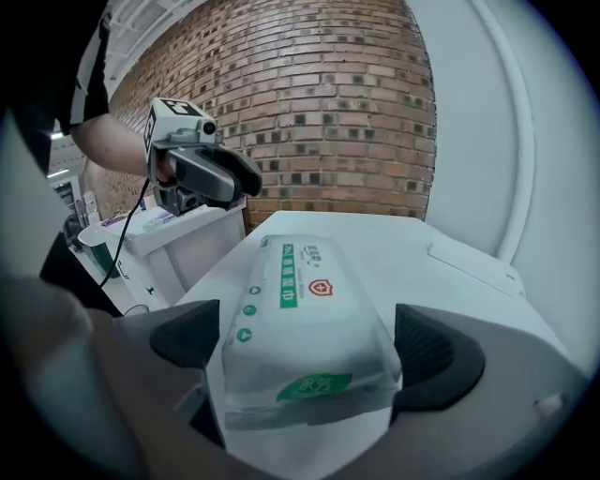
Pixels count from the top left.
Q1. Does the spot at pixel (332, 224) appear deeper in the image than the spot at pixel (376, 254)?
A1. Yes

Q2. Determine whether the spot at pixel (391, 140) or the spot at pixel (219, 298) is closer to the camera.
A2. The spot at pixel (219, 298)

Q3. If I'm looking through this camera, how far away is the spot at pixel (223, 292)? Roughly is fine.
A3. 6 inches

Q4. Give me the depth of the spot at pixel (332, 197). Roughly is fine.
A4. 23 inches

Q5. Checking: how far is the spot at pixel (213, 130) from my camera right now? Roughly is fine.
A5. 6 inches

